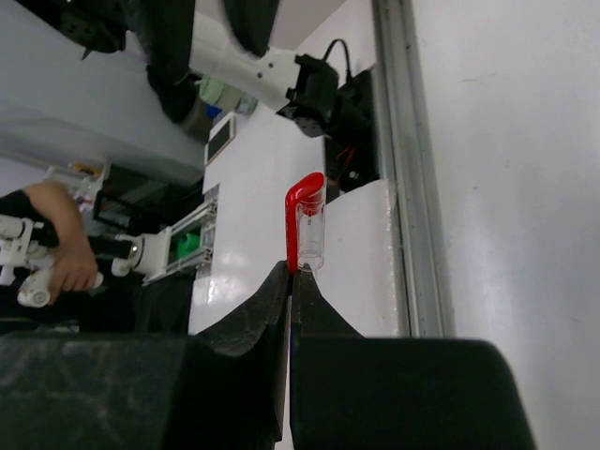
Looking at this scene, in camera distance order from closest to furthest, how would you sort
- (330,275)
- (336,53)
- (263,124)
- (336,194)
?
1. (330,275)
2. (336,194)
3. (336,53)
4. (263,124)

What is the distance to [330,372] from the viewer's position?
0.031 metres

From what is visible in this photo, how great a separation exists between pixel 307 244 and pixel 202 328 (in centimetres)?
76.0

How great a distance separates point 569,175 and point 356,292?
0.274 metres

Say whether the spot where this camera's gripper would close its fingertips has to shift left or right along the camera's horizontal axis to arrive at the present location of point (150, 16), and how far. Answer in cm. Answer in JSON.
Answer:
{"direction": "left", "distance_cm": 3.9}

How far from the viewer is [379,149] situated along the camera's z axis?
1.749 ft

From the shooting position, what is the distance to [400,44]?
567mm

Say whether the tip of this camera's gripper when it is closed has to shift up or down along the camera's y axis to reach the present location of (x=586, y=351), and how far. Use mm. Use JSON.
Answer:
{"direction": "down", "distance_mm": 86}

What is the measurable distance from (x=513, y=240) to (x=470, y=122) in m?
0.154

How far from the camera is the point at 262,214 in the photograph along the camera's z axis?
2.437 feet

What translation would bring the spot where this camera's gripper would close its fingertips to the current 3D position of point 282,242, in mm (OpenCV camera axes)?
(-40, 17, 514)

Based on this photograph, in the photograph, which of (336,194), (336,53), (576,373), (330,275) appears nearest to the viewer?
(576,373)

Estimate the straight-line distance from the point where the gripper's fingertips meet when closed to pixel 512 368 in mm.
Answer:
293

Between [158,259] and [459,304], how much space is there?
0.879 m

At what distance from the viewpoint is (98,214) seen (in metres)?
2.382

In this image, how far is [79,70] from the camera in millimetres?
2528

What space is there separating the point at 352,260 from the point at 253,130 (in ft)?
1.579

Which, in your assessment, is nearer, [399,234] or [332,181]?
[399,234]

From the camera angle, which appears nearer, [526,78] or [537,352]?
[537,352]

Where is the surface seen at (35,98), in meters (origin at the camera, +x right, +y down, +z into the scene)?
(-1.776, -0.803, 2.366)

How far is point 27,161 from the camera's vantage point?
9.547 feet

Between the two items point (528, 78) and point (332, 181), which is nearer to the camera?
point (528, 78)

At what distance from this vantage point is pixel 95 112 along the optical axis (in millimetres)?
2564

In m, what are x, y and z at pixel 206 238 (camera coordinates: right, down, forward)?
(-0.251, 0.040, 0.912)

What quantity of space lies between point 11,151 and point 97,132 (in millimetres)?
832

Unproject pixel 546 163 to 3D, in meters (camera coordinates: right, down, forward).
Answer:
(0.234, -0.058, 0.358)

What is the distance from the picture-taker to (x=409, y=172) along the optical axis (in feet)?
1.651
